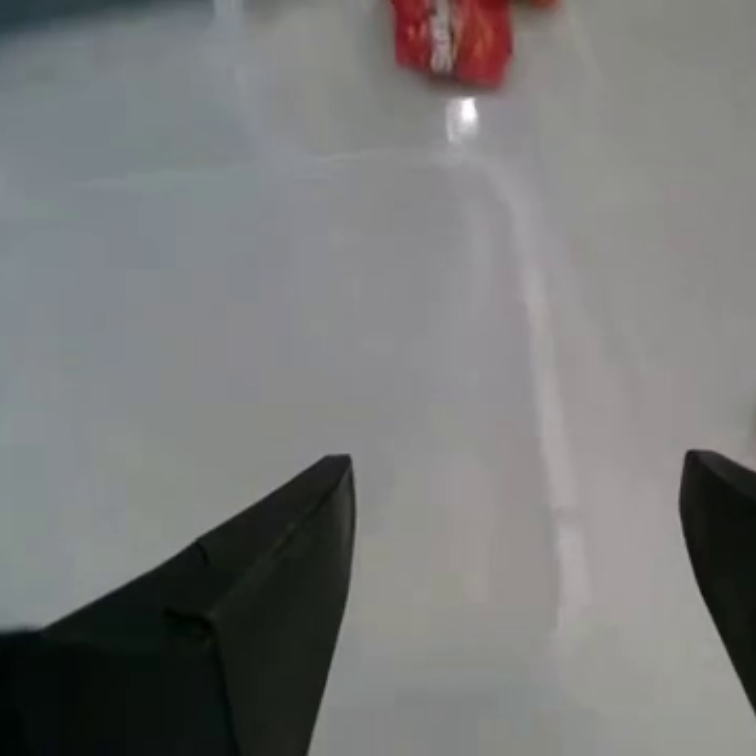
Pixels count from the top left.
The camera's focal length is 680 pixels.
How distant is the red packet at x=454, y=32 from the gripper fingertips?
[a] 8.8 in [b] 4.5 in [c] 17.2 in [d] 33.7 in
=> [c]
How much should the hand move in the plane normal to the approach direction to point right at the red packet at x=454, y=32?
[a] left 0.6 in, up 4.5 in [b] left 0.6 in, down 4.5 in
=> [a]
